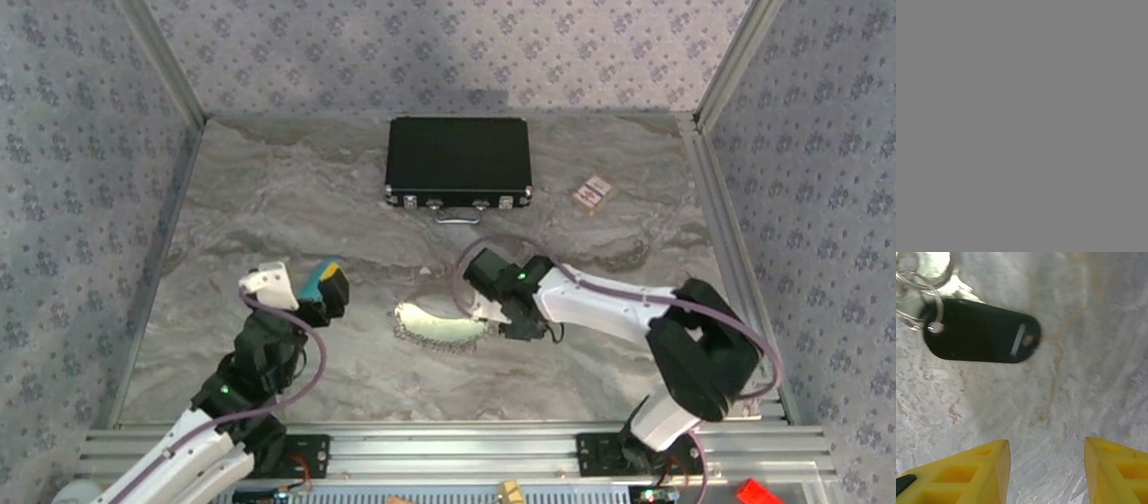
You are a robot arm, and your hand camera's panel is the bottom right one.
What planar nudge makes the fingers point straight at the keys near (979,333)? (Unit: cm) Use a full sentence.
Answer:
In the plane normal to the approach direction, the tool must move to align with the keys near (979,333) by 2.6 cm left and 4.4 cm up.
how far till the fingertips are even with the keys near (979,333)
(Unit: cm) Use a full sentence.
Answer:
The keys near (979,333) lie ahead of the gripper tips, along the gripper axis, by 1.4 cm.
